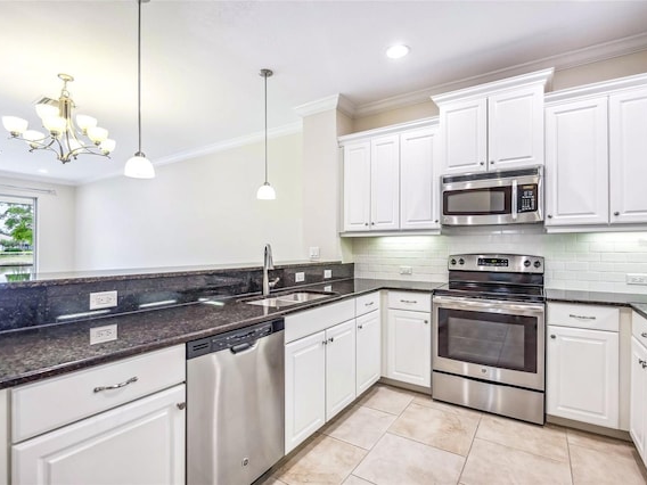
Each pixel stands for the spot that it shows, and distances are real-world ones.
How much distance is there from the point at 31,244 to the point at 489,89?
29.4ft

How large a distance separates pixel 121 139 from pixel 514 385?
18.4 feet

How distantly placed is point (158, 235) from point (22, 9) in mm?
4167

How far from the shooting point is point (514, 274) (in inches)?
118

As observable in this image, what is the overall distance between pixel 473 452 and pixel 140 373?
2.04m

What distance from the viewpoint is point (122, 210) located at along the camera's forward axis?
674cm

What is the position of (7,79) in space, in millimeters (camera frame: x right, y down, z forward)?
(-2922, -1510, 3083)

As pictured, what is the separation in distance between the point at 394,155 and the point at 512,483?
2593mm

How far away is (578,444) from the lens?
229 centimetres

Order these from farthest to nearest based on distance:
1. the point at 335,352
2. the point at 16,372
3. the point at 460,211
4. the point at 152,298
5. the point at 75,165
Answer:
the point at 75,165 > the point at 460,211 > the point at 335,352 > the point at 152,298 > the point at 16,372

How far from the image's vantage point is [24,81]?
3.14 meters

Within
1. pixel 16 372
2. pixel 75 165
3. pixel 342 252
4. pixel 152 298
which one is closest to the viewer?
pixel 16 372

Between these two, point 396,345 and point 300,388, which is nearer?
point 300,388

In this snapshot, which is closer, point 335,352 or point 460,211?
point 335,352

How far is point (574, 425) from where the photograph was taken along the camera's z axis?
2.43 meters

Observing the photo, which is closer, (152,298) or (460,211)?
(152,298)

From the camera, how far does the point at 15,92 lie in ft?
11.1

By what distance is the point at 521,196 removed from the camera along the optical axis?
2672mm

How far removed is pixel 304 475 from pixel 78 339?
1.42 meters

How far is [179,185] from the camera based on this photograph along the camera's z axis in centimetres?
566

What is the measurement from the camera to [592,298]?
240cm

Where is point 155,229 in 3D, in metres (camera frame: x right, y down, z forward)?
(-3.01, -0.23, 6.04)

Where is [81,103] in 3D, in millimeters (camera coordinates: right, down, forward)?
(-2639, -1519, 3658)
